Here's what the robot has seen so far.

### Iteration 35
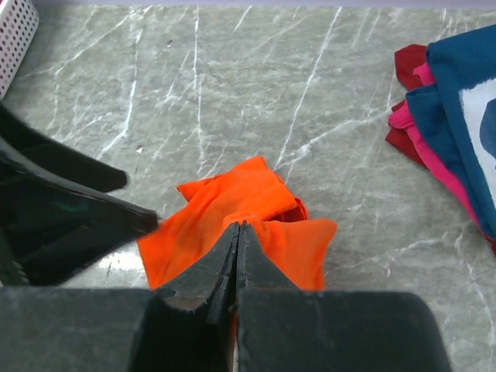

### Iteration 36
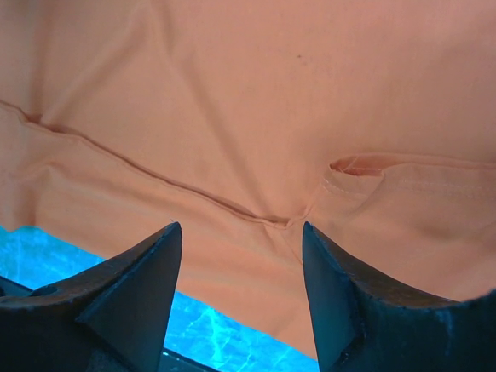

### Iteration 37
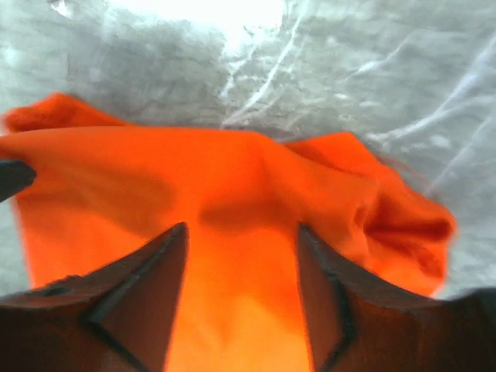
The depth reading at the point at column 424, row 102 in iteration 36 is 8 inches.
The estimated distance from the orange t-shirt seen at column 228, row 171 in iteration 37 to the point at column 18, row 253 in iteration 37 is 8 inches.
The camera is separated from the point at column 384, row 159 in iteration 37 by 7 inches.
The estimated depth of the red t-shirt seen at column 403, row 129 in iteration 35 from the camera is 16 inches.
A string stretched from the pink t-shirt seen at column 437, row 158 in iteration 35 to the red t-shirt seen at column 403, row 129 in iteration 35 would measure 2 inches.
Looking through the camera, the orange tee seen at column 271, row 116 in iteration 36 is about 9 inches away.
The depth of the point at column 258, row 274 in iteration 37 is 7 inches.
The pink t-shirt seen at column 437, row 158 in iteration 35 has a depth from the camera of 15 inches.
